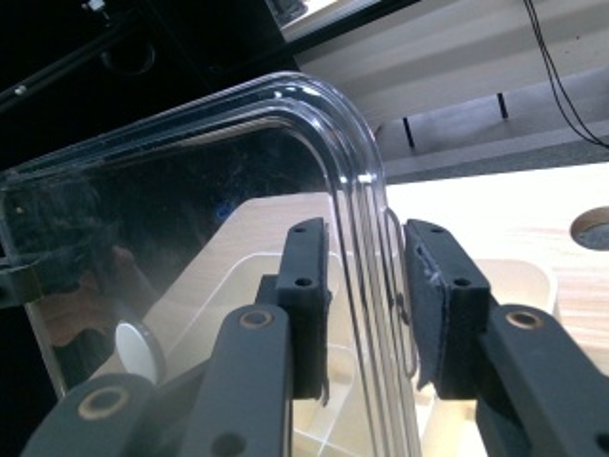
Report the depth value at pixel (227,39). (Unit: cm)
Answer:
about 141.1 centimeters
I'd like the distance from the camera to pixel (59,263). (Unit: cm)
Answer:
about 28.7 centimeters
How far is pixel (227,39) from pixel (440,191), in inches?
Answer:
about 47.2 inches
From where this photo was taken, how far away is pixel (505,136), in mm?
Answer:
about 1586 millimeters
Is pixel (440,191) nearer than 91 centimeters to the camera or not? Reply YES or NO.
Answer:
YES
